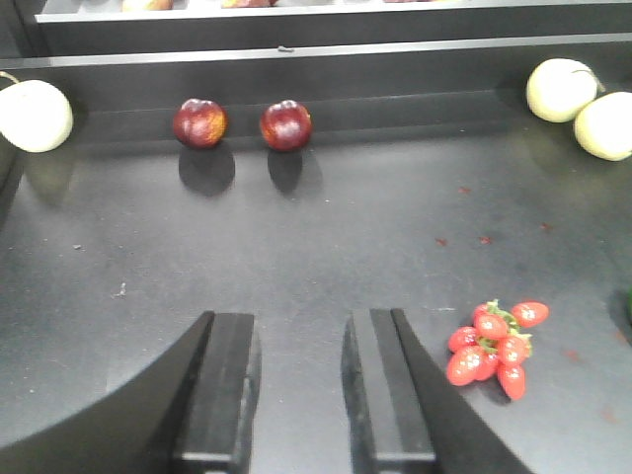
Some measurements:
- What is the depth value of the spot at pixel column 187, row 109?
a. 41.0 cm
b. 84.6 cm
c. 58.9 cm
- c
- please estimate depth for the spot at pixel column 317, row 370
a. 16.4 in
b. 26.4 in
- a
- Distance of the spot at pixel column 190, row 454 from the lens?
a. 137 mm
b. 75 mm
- b
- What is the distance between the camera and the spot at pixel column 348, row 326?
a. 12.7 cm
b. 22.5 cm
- a
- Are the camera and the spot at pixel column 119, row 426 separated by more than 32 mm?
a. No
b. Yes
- b
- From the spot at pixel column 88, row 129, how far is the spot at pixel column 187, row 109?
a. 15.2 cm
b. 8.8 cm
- a
